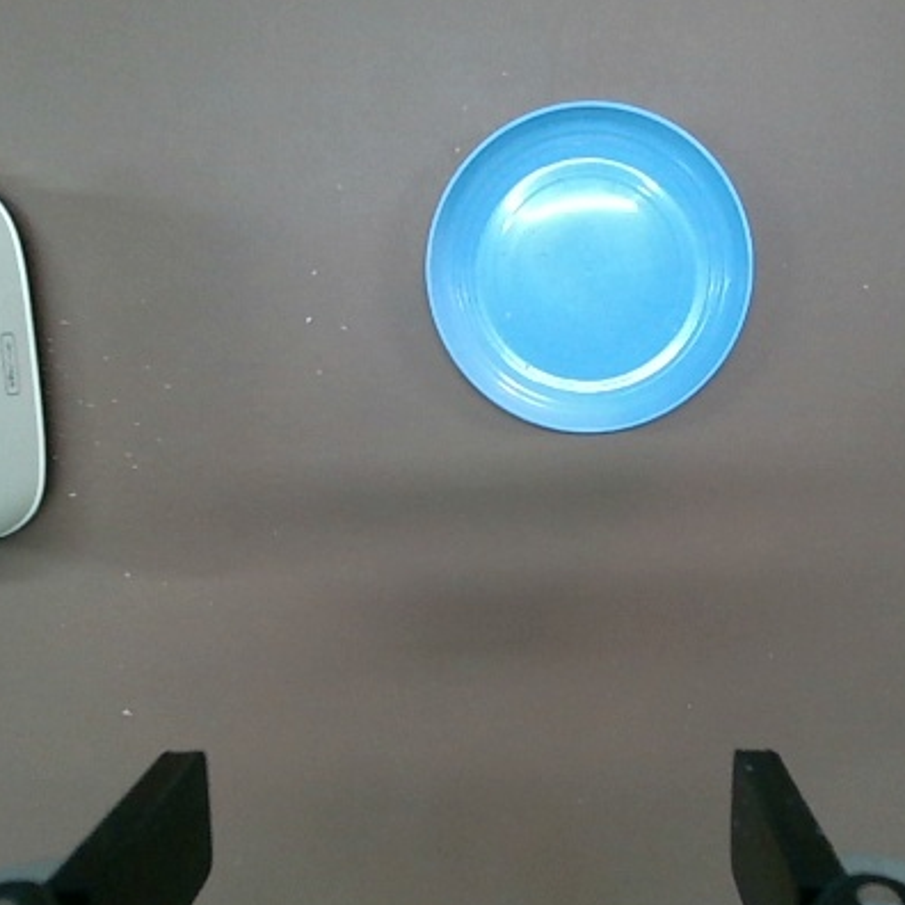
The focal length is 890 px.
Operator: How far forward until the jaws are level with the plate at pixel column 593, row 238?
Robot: About 40.4 cm.
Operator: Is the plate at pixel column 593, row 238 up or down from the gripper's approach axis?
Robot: Up.
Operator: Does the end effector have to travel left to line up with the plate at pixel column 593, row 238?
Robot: no
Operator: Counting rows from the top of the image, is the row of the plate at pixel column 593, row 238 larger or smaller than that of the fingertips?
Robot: Smaller.
